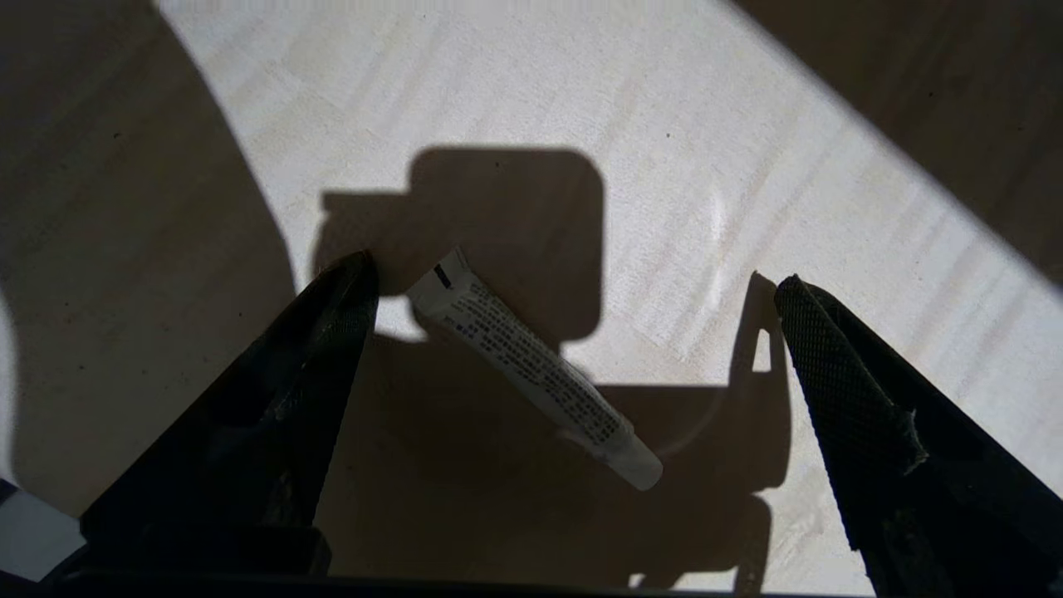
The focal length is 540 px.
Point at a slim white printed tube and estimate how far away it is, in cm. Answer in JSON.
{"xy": [452, 297], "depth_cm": 12.9}
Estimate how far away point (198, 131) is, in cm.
12.2
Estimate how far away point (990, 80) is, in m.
0.14
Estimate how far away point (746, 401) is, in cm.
14.2
